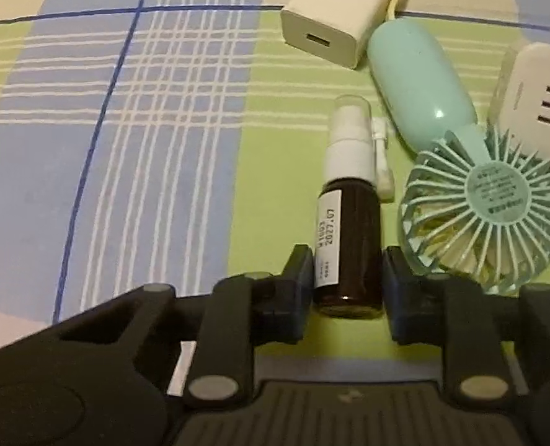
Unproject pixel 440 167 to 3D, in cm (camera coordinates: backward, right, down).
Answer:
(-15.2, 5.7, -1.8)

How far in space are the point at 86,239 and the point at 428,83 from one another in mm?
157

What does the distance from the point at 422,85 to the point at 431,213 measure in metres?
0.060

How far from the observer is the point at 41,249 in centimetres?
18.8

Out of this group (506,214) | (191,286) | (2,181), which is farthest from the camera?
(2,181)

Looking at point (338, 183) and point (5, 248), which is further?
point (5, 248)

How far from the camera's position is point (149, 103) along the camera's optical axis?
0.210m

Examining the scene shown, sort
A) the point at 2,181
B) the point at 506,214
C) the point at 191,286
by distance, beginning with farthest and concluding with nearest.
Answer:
the point at 2,181 > the point at 191,286 > the point at 506,214

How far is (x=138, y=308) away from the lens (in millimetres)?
94

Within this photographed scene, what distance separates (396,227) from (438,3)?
0.437 ft

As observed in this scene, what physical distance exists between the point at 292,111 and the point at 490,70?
0.333ft

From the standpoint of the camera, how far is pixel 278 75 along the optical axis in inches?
8.26

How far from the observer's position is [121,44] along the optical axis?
225 millimetres

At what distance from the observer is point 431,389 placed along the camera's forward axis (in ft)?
0.207

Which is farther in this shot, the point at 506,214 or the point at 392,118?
the point at 392,118

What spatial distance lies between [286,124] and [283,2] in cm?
7.8

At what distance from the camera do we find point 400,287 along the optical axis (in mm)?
107

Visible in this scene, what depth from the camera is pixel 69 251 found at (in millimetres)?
186

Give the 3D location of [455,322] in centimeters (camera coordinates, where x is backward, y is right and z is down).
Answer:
(-8.2, 3.3, 2.0)

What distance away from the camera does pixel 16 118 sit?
0.705 feet

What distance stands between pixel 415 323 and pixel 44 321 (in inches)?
5.94

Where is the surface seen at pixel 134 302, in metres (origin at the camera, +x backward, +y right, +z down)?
(-0.096, -0.030, 0.018)

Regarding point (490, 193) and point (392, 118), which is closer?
point (490, 193)
